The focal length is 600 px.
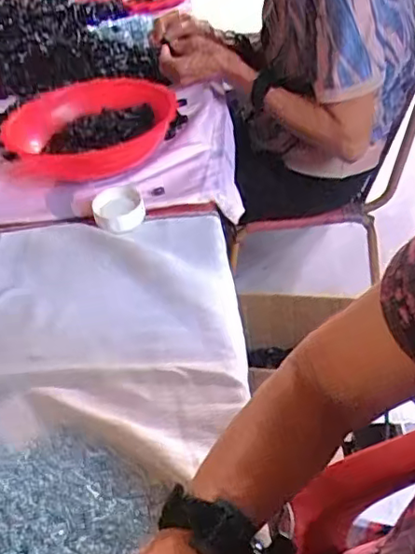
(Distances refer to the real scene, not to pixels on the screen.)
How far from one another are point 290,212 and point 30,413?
2.285 feet

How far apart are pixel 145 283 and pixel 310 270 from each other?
874mm

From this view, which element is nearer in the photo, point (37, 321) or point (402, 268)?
point (402, 268)

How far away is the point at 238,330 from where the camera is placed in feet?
1.929

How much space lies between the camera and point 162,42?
1.107 metres

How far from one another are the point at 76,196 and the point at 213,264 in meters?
0.248

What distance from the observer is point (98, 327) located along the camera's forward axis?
59.8cm

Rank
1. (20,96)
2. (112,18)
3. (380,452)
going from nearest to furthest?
(380,452), (20,96), (112,18)

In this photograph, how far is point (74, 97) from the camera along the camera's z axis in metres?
0.894

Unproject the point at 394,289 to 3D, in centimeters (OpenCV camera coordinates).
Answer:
(10.9, 0.7, 34.8)

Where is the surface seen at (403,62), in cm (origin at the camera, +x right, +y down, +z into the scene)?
(31.6, -34.5, 98.0)

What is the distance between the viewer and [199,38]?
1.078 metres

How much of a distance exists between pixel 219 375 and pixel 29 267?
0.282 m

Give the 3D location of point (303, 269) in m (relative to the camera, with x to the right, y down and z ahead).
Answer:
(0.232, -0.019, 1.448)

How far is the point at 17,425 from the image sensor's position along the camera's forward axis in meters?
0.512

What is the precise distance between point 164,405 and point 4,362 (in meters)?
0.169

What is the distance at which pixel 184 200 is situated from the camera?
30.76 inches

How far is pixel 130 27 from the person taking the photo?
4.306 feet

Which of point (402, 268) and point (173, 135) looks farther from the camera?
point (173, 135)

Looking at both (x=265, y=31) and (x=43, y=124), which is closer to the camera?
(x=43, y=124)

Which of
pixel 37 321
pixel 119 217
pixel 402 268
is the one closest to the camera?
pixel 402 268

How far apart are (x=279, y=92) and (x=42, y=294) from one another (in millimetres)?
552

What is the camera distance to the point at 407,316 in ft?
1.100
